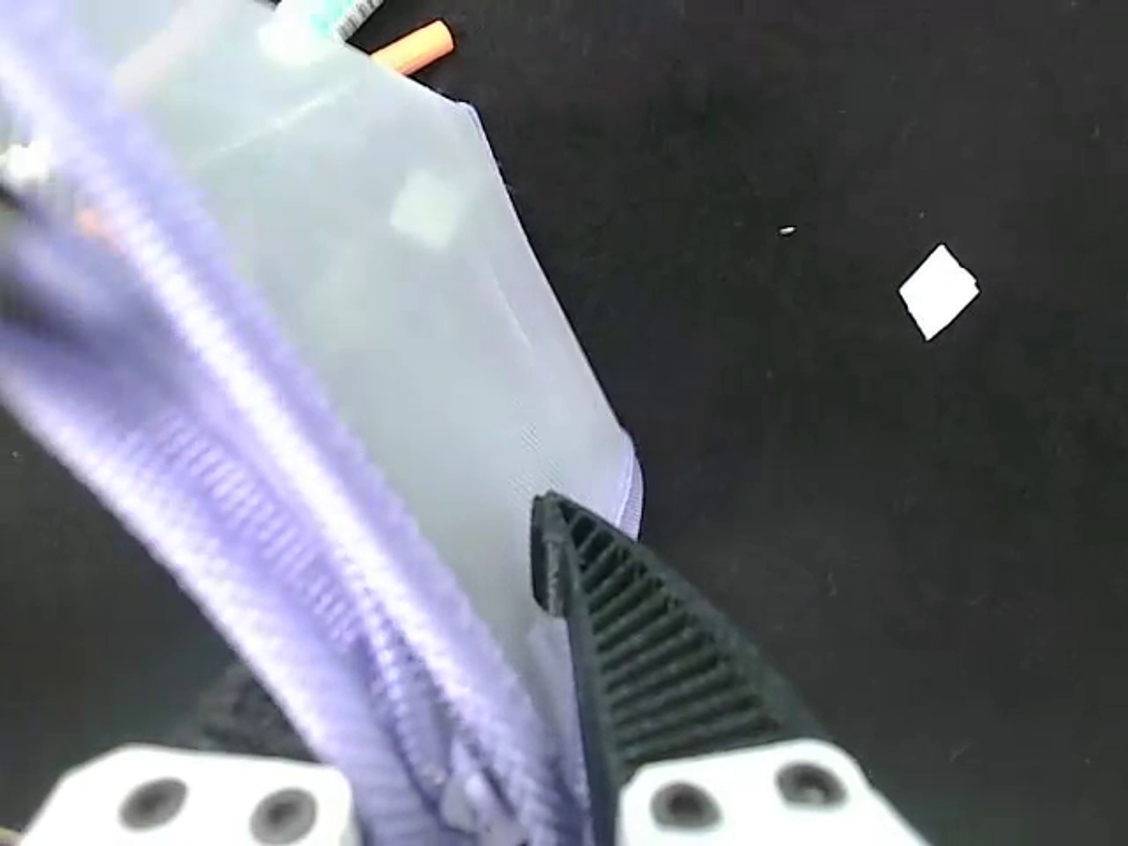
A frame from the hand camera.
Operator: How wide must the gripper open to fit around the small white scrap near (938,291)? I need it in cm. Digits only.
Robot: 2.3
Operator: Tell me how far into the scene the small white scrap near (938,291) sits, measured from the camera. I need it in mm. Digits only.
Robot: 272
